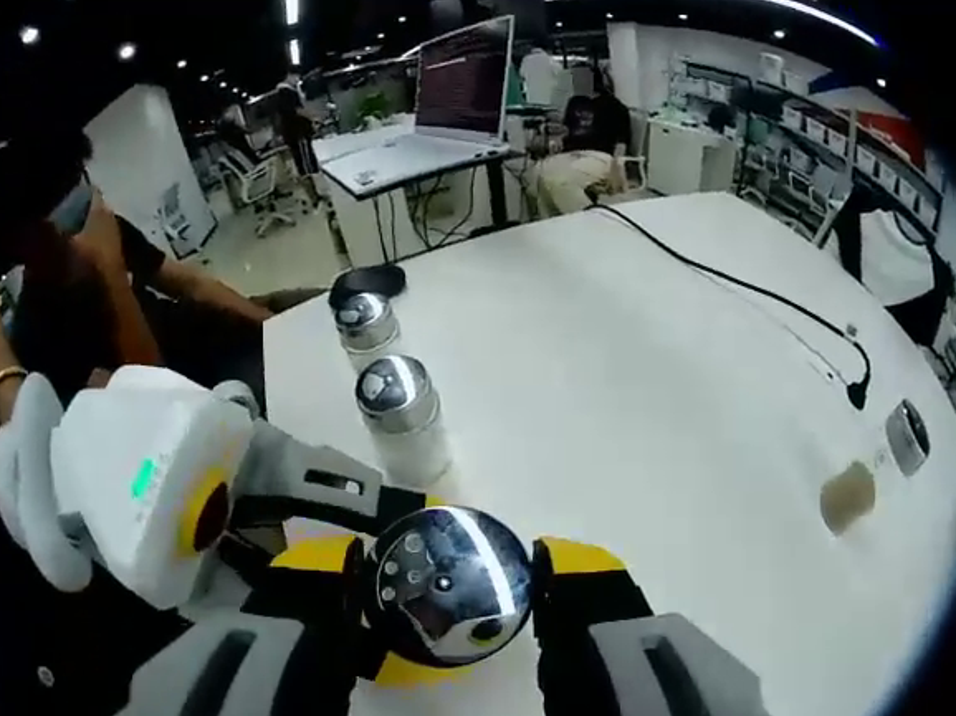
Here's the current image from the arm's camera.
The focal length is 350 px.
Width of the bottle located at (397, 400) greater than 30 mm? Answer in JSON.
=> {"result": true}
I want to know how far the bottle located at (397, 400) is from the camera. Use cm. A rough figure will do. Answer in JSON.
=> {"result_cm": 19}
